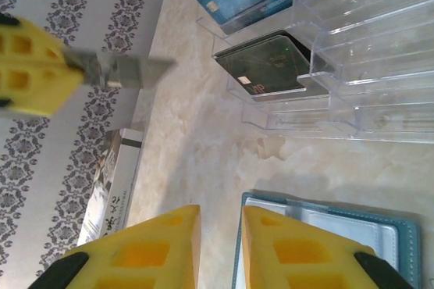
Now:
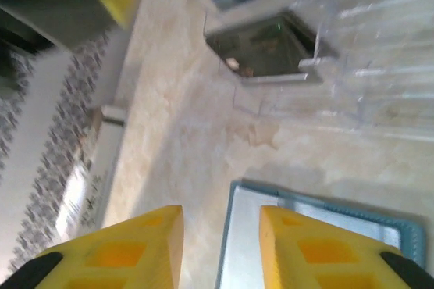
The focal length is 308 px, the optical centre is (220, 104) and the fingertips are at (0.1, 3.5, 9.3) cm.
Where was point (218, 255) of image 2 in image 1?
[232, 266]
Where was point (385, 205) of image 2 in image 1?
[383, 206]
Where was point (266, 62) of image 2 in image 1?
[272, 78]
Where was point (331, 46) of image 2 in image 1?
[326, 62]
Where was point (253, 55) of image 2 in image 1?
[260, 71]
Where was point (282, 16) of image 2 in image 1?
[282, 36]
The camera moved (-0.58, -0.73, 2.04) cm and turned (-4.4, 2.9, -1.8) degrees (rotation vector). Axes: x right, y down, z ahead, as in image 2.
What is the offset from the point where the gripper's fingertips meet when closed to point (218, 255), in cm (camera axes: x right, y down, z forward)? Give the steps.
Same point in image 1: (232, 266)
Lens distortion: small
Corrected for the turn = (232, 266) rotated by (4.4, -2.9, 1.8) degrees = (212, 237)
Shift in y = 237 - 255 = -18 px
Pixels from centre = 237 - 104 = 133 px
Depth = (focal length * move down - pixels from centre * move ahead) / shift = (308 * (-0.73) - 133 * 2.04) / (-18) = (-224.84 - 271.32) / (-18) = -496.16 / (-18) = 27.6 cm
Right of the camera = (x - centre x) * depth / focal length = (218 - 220) * 27.6 / 308 = -0.2 cm
Down from the camera = (y - centre y) * depth / focal length = (255 - 104) * 27.6 / 308 = 13.5 cm
From the fingertips = (right, down, depth) - fingertips = (-0.2, 13.5, 27.6) - (0.1, 3.5, 9.3) = (-0.3, 10.0, 18.3) cm
Would closing now pinch that exact spot? no
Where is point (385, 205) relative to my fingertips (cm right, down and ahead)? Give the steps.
Same point in image 1: (383, 206)
Lens distortion: small
Corrected for the turn = (383, 206) rotated by (4.4, -2.9, 1.8) degrees = (357, 183)
Shift in x = 357 - 385 = -28 px
Pixels from centre = 357 - 220 = 137 px
Depth = (focal length * move right - pixels from centre * move ahead) / shift = (308 * (-0.58) - 137 * 2.04) / (-28) = (-178.64 - 279.48) / (-28) = -458.12 / (-28) = 16.4 cm
Right of the camera = (x - centre x) * depth / focal length = (385 - 220) * 16.4 / 308 = 8.8 cm
Down from the camera = (y - centre y) * depth / focal length = (205 - 104) * 16.4 / 308 = 5.4 cm
From the fingertips = (right, down, depth) - fingertips = (8.8, 5.4, 16.4) - (0.1, 3.5, 9.3) = (8.7, 1.9, 7.1) cm
Would closing now pinch that exact spot? no
